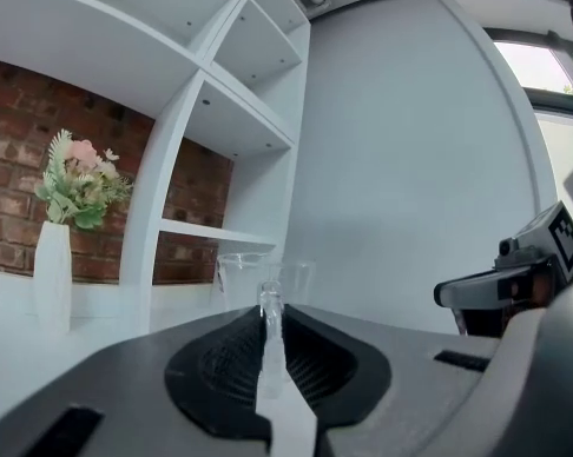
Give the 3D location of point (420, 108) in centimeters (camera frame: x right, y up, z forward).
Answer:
(55.5, 47.1, 55.1)

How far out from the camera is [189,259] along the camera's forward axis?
0.543 meters

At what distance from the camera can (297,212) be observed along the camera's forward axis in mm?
808

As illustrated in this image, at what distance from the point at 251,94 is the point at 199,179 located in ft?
1.149

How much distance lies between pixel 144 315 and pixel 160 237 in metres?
0.346

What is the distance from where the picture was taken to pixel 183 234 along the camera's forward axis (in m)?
0.519

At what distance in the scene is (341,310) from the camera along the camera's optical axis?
64.4 cm

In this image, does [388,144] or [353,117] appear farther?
[353,117]

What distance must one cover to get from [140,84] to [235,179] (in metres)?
0.364

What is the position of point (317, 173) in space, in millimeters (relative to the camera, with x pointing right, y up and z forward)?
(143, 246, 780)

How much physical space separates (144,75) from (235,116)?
7.75 inches

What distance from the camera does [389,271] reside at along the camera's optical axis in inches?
22.67

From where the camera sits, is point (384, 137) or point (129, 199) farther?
point (384, 137)

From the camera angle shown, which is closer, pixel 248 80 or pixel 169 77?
pixel 169 77

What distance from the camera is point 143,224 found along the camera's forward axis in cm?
20.3

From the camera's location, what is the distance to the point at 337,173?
728 millimetres

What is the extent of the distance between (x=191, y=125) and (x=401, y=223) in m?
0.702

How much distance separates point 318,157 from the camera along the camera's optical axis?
0.786 meters

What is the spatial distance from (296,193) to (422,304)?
0.666 m

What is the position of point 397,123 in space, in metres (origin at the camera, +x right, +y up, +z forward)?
(0.462, 0.419, 0.602)

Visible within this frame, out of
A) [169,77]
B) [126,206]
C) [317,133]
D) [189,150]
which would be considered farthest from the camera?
[317,133]

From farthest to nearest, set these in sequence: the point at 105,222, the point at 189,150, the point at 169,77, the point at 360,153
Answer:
the point at 360,153 → the point at 189,150 → the point at 105,222 → the point at 169,77

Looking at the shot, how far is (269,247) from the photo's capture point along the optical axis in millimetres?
420
